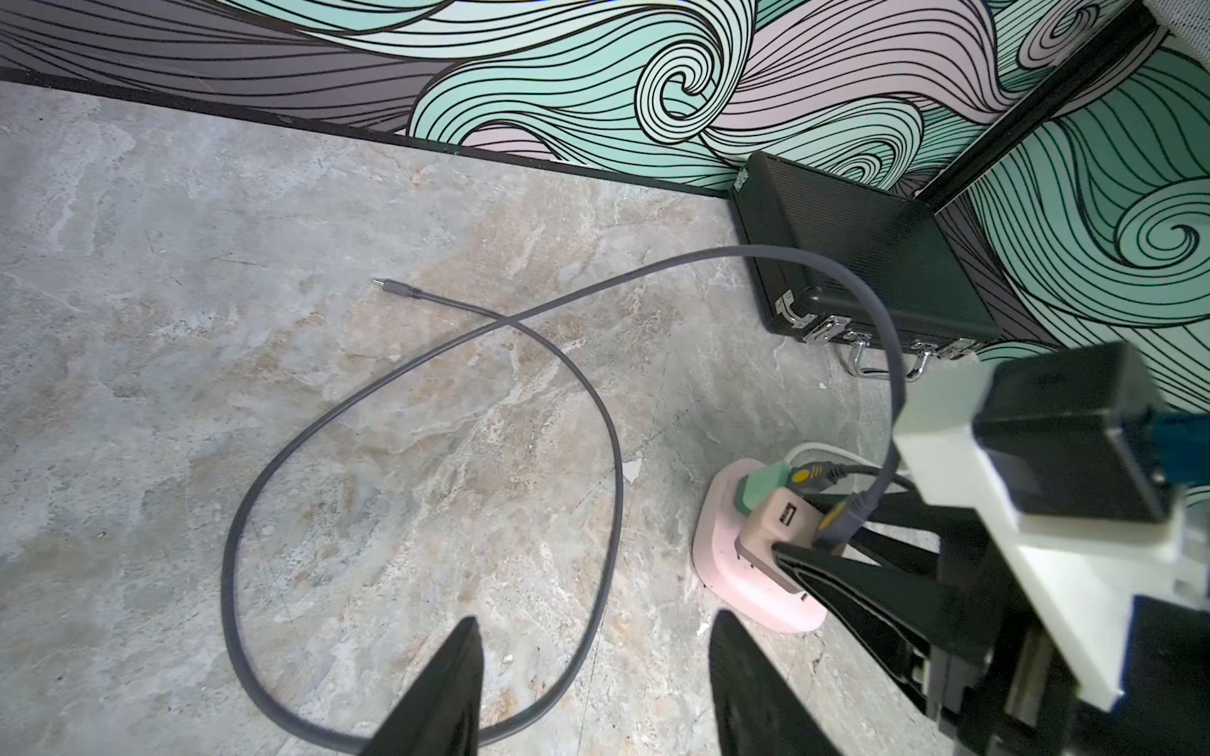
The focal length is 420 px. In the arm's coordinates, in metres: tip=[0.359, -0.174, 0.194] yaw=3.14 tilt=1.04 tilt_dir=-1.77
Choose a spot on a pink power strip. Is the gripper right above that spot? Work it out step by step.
Pink power strip: at (714, 524)
Spot straight below the gripper: (494, 644)
Offset right in the picture ≈ 0.143 m
Offset up in the picture ≈ 0.069 m
Picture right, in the arm's axes = (cos(yaw), sin(yaw)) = (cos(3.14), sin(3.14)) = (-1.000, 0.002)
Picture up, in the arm's axes = (-sin(yaw), cos(yaw)) = (-0.002, -1.000)
Move = offset right × picture right + offset up × picture up = 0.143 × (-1.000, 0.002) + 0.069 × (-0.002, -1.000) = (-0.143, -0.069) m
New position = tip + move = (0.359, -0.174) + (-0.143, -0.069) = (0.216, -0.243) m
Length of the move = √((-0.143)² + (-0.069)²) = 0.159 m
Lined up (within 0.02 m)? 0.159 ≥ 0.02, so no
